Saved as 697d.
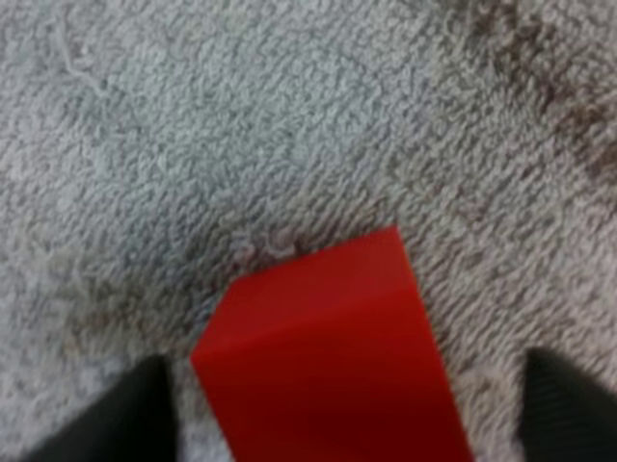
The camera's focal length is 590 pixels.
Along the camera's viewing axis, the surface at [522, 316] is 12.9 cm out.
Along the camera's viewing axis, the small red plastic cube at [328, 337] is 9.4 cm out.
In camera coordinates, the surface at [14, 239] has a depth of 13.0 cm.
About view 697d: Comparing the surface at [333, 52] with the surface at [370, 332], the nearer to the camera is the surface at [370, 332].
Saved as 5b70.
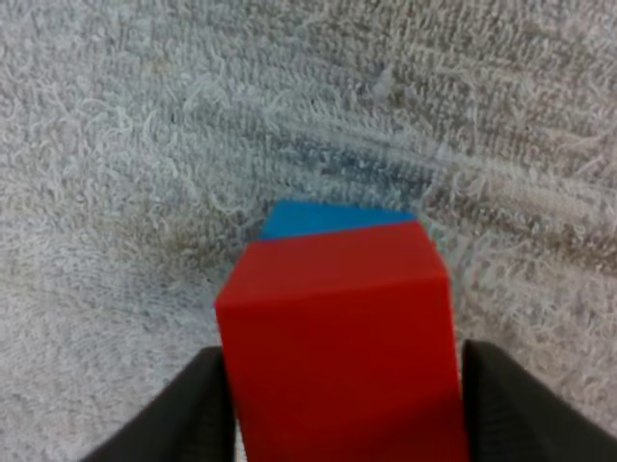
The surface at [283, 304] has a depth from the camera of 10.7 cm.
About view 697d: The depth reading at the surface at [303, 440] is 10.0 cm.
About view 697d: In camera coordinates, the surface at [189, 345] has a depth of 13.7 cm.
